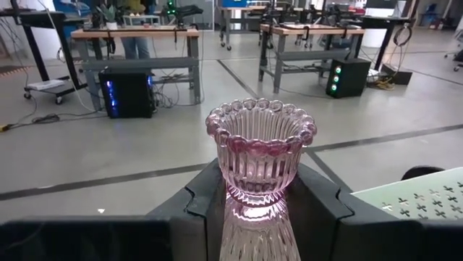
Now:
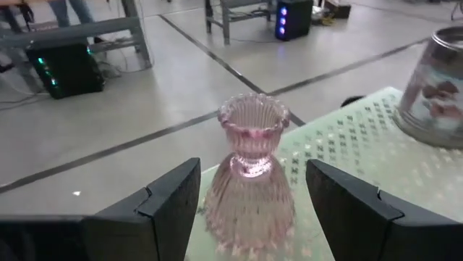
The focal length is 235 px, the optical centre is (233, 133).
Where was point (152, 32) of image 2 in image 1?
[208, 74]
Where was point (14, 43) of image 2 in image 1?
[92, 67]
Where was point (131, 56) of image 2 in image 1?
[184, 91]
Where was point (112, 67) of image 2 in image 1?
[165, 98]
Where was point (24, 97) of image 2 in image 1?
[86, 112]
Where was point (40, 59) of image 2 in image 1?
[108, 82]
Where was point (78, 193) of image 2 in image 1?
[102, 210]
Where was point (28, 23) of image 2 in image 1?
[109, 53]
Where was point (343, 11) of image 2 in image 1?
[402, 78]
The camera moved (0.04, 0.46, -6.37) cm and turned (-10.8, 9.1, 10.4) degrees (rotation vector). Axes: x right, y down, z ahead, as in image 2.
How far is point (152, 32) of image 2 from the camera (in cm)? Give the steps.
Match in image 1: (208, 74)
Lens distortion: small
With the camera's turn undone = (208, 74) rotated by (10.8, -9.1, -10.4) degrees = (150, 31)
Parallax in x = 150 − 152 = -2 px, too small to triangulate
Depth by eye ≈ 394.1 cm
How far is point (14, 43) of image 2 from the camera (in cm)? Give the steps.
Match in image 1: (92, 67)
Lens distortion: small
With the camera's turn undone = (92, 67) rotated by (10.8, -9.1, -10.4) degrees = (6, 41)
Parallax in x = 6 − 14 = -8 px, too small to triangulate
Depth by eye ≈ 230.3 cm
